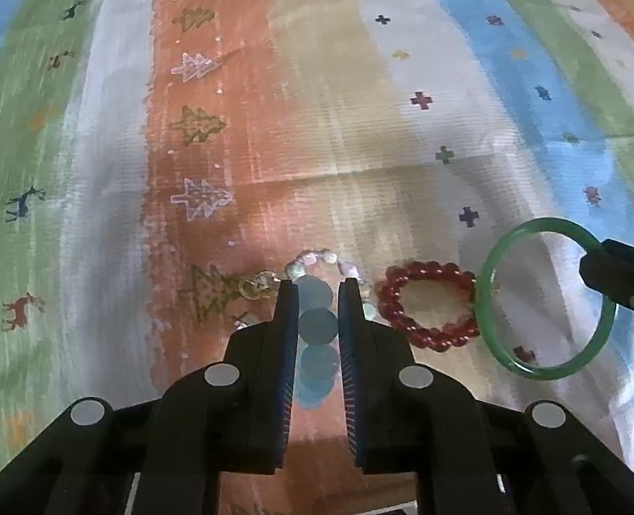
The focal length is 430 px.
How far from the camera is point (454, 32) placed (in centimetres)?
39.2

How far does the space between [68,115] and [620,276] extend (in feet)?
1.27

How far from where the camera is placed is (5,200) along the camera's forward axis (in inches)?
10.57

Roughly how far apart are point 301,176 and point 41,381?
0.23m

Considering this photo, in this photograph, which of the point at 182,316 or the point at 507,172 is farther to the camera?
the point at 507,172

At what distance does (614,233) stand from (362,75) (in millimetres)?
268

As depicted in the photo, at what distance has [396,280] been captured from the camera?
0.28m

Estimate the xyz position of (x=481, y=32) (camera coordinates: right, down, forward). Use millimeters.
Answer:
(180, -237, 398)

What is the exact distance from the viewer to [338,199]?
0.30 metres

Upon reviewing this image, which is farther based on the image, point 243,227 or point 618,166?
point 618,166

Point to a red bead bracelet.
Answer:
(425, 305)

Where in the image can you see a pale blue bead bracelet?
(315, 324)

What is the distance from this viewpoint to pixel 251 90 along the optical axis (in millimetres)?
333

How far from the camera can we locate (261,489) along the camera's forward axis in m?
0.22

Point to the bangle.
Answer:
(488, 316)

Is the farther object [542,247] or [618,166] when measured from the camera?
[618,166]

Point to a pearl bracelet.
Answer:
(320, 259)

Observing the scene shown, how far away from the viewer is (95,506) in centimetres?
5.4

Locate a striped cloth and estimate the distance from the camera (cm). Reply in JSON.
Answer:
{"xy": [345, 63], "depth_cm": 35.5}

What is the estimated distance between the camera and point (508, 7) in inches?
16.87

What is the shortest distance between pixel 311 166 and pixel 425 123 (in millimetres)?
106

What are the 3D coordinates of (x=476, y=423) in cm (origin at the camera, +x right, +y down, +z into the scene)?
(2.8, 3.0, 6.9)
